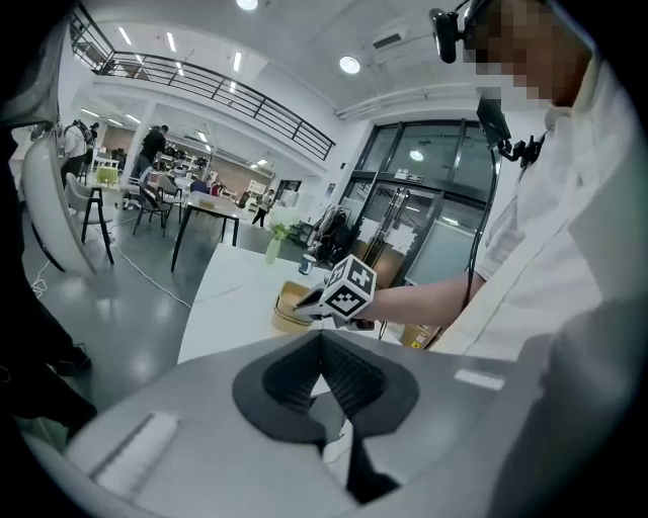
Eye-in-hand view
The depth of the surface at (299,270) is 0.8 metres.
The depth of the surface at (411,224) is 2.5 metres.
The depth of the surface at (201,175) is 3.1 metres.
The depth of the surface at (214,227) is 2.9 metres.
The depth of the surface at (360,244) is 3.3 metres.
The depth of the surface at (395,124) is 2.8 metres.
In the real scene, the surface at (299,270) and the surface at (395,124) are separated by 4.3 metres, point to point.
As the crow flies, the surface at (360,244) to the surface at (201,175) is 4.4 metres.
